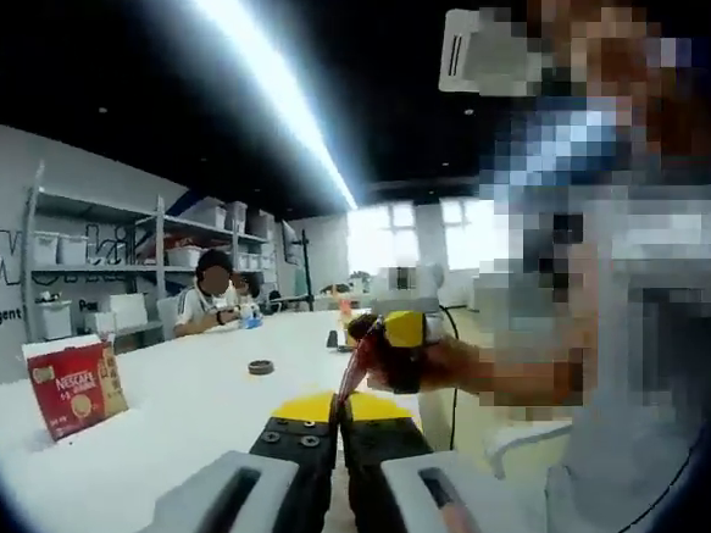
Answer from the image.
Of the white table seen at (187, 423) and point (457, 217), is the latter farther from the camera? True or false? True.
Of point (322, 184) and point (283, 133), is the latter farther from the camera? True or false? False.
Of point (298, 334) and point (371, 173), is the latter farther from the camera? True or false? True.
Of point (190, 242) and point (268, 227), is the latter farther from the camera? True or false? True.
